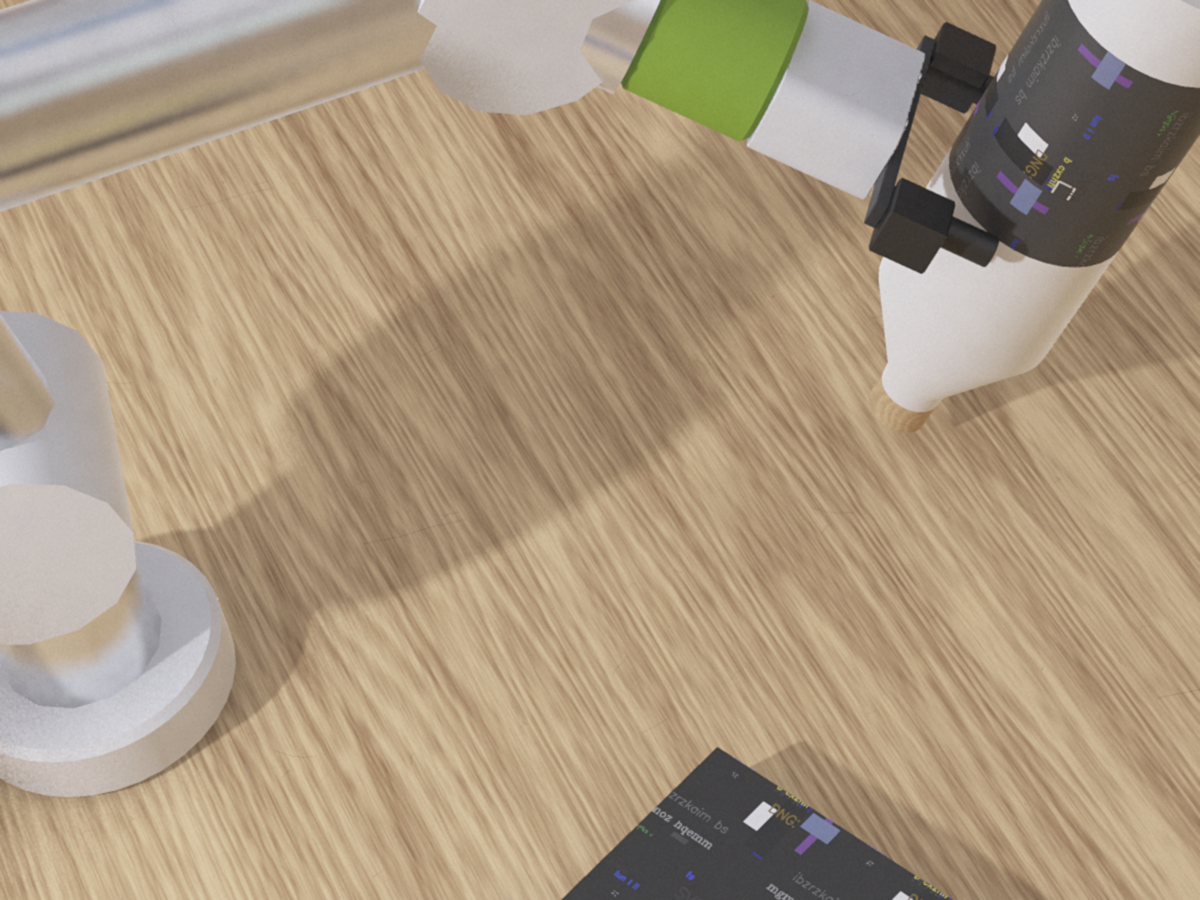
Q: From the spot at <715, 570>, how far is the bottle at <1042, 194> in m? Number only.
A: 0.26
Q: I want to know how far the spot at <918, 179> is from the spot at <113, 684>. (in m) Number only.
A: 0.50
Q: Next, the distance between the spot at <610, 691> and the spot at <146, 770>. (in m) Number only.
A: 0.22
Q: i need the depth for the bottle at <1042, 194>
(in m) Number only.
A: 1.42
